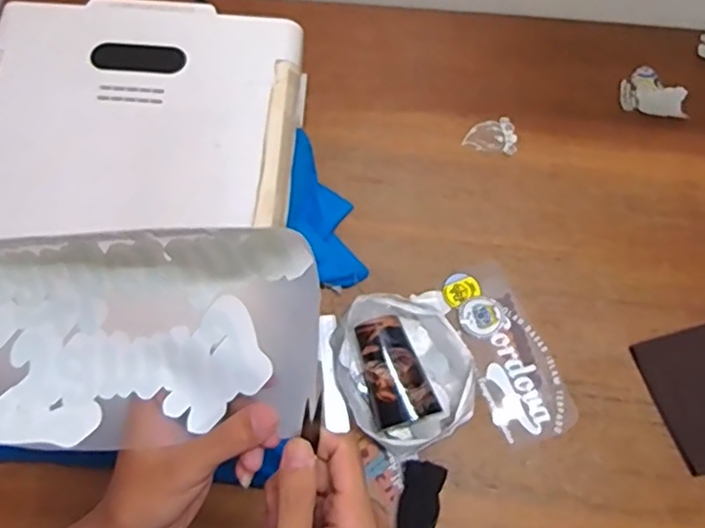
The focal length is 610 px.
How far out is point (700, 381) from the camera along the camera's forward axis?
0.854 meters

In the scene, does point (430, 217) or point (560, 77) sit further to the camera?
point (560, 77)

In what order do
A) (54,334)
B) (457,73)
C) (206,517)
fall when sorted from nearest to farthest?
1. (54,334)
2. (206,517)
3. (457,73)

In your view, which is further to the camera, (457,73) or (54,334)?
(457,73)

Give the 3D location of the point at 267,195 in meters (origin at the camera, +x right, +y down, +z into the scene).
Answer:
(-0.102, -0.083, 0.725)

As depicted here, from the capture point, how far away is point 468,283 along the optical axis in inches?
34.60

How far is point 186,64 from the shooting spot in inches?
30.11

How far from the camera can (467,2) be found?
40.59 inches

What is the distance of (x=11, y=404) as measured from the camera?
14.24 inches

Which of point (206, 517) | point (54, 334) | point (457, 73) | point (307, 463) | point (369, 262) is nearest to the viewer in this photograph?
point (307, 463)

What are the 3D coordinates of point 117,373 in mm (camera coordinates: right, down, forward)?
(-140, 65, 360)

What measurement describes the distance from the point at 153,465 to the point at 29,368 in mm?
102

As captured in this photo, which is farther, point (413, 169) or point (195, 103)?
point (413, 169)

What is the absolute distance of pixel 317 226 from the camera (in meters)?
0.874

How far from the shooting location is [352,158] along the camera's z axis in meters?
0.929

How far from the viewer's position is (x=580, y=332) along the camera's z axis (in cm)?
86.3

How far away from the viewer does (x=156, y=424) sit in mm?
355

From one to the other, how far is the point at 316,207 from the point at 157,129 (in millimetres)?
252

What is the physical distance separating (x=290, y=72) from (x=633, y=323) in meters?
0.578

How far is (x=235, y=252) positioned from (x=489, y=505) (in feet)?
2.006

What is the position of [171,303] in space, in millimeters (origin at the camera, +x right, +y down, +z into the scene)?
(-104, 22, 346)

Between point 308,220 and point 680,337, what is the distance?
540 millimetres

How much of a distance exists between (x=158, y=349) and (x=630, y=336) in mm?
703
